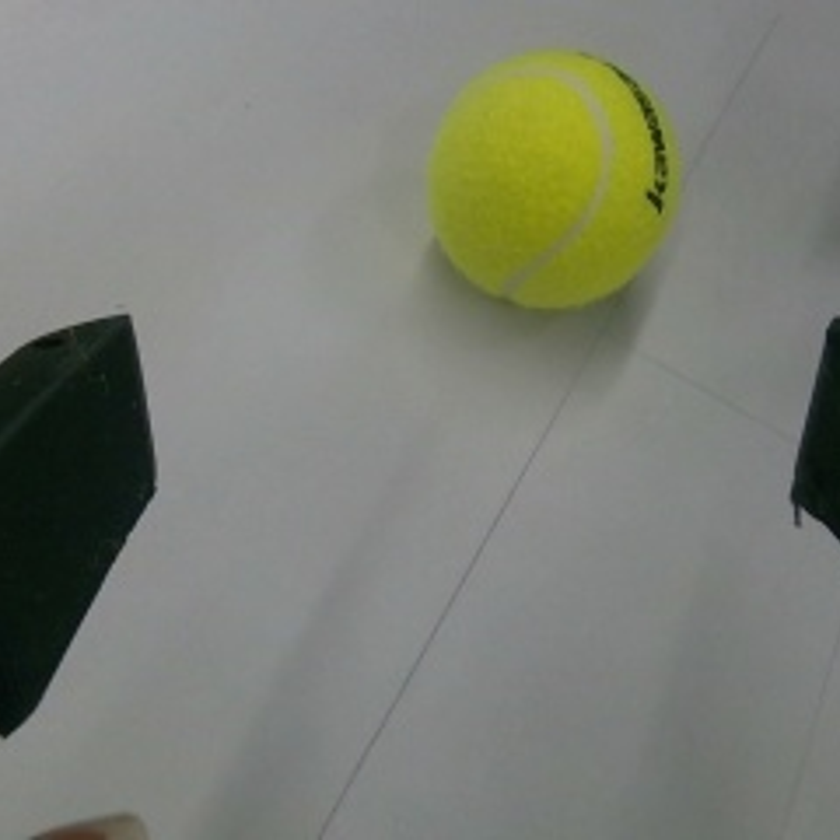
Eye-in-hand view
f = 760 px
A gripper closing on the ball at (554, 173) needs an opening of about 6.3 centimeters.
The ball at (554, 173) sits 17.7 centimeters from the camera.
